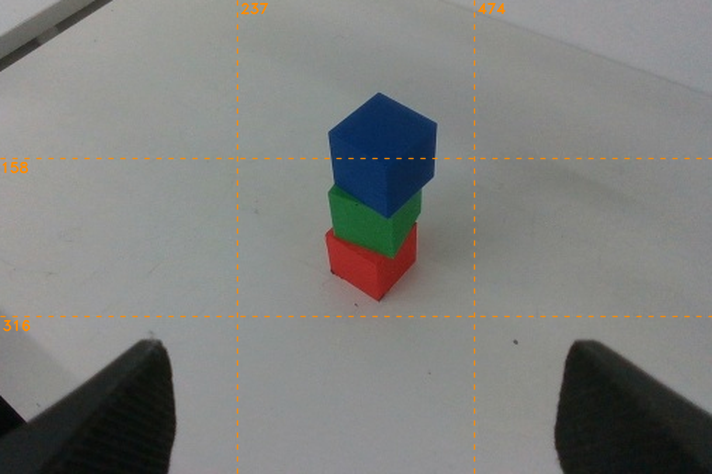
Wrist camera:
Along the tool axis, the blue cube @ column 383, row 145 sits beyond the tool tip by 280 millimeters.
